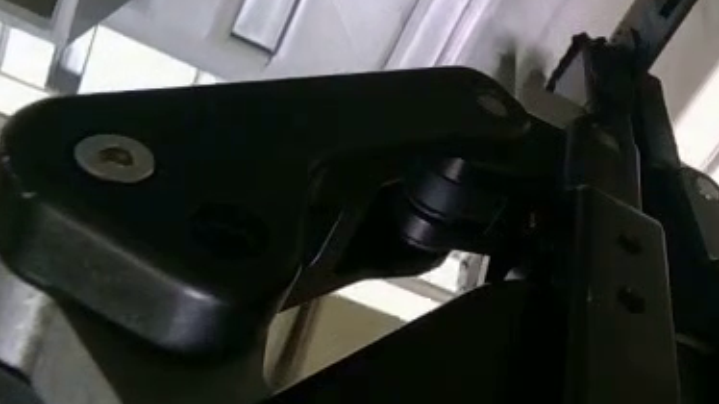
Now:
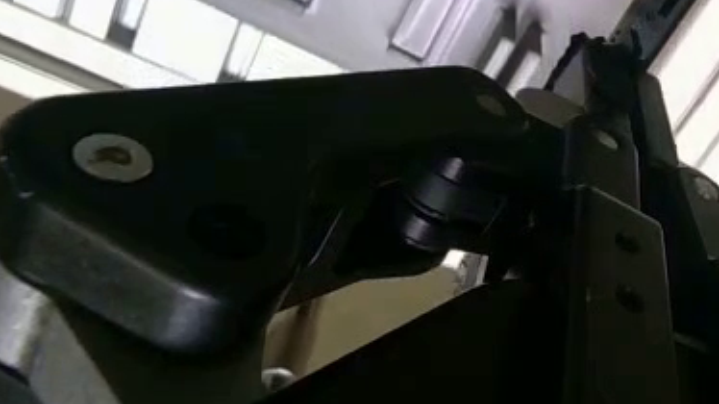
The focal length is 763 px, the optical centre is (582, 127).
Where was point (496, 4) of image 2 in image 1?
[494, 51]
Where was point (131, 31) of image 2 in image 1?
[76, 77]
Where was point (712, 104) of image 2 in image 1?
out of view
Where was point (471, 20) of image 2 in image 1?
hidden
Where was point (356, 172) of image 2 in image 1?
on the gripper
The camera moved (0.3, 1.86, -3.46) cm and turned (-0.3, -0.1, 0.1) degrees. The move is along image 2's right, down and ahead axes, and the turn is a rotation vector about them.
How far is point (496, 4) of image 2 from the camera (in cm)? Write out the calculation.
Match in image 1: (494, 51)
Lens distortion: small
Without the rotation = (494, 51) rotated by (0.3, 0.1, -0.1) degrees = (495, 47)
Shift in y = 47 - 4 = 43 px
Pixels from centre = 47 - 127 = -80 px
Depth = (focal length * move down - pixels from centre * move ahead) / shift = (763 * 1.86 - (-80) * (-3.46)) / 43 = (1419.18 - 276.8) / 43 = 1142.38 / 43 = 26.6 cm
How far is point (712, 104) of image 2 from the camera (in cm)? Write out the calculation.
Match in image 1: out of view, so can't triangulate
Estimated depth ≈ 30.0 cm
